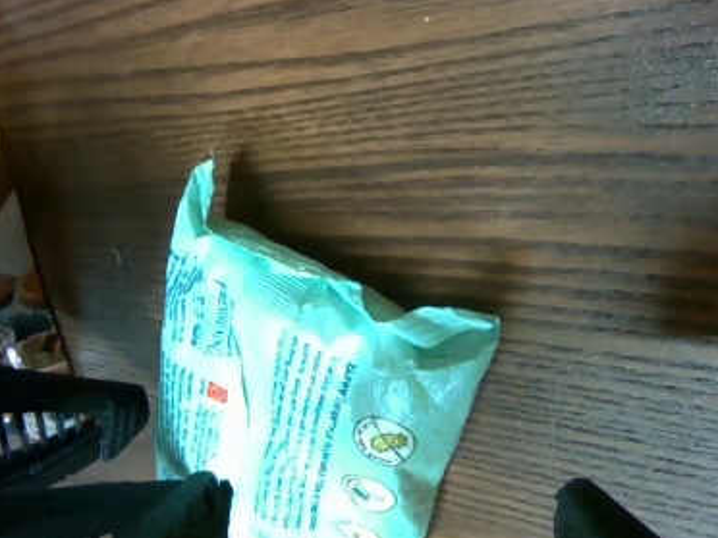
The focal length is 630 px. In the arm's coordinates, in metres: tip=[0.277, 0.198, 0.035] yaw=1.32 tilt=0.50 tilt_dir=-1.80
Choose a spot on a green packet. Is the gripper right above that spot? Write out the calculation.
Green packet: at (321, 380)
Going straight down, the gripper lands at: (511, 367)
Error right in the picture ≈ -0.030 m
Error up in the picture ≈ 0.001 m
Picture right, in the arm's axes = (cos(yaw), sin(yaw)) = (cos(1.32), sin(1.32)) = (0.248, 0.969)
Picture up, in the arm's axes = (-sin(yaw), cos(yaw)) = (-0.969, 0.248)
Move = error right × picture right + error up × picture up = -0.030 × (0.248, 0.969) + 0.001 × (-0.969, 0.248) = (-0.008, -0.029) m
Target = tip + move = (0.277, 0.198) + (-0.008, -0.029) = (0.269, 0.169) m
Distance to move = √((-0.008)² + (-0.029)²) = 0.030 m
Lined up (within 0.02 m)? 0.030 ≥ 0.02, so no
